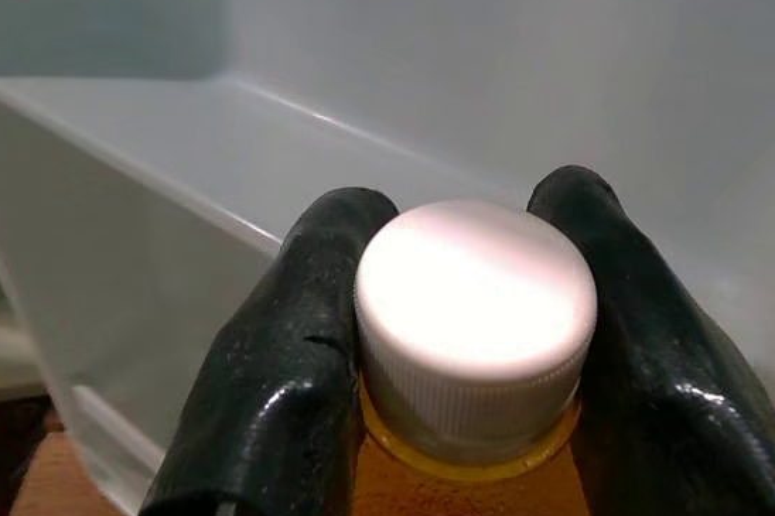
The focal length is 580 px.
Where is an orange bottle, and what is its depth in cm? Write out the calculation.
Position in the image: (471, 412)
Edge pixels: (364, 361), (582, 364)
Size in the image = √((582 − 364)² + (364 − 361)²) = 218 px
True size ≈ 2.4 cm
Distance = focal length × true size / size in the image = 580 × 2.4 / 218 = 6.4 cm
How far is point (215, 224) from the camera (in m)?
0.172
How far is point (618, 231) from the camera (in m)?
0.074
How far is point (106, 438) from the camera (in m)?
0.374
